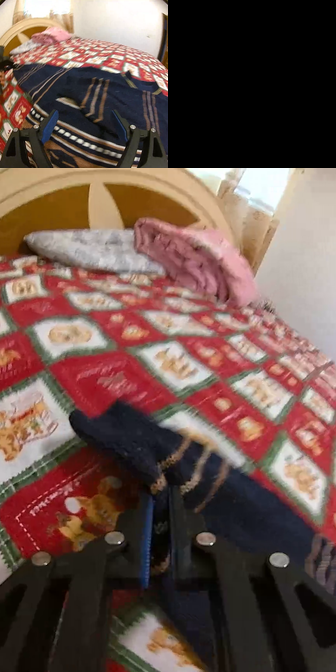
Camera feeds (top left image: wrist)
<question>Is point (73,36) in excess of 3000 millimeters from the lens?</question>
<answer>No.</answer>
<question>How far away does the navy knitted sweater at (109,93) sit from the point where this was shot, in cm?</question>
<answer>Roughly 18.4 centimeters.</answer>
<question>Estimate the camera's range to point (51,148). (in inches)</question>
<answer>Roughly 3.8 inches.</answer>
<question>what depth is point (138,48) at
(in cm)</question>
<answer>Roughly 163.3 centimeters.</answer>
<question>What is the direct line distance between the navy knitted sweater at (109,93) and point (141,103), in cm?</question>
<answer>Roughly 9.1 centimeters.</answer>
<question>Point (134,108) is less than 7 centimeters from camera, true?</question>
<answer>No.</answer>
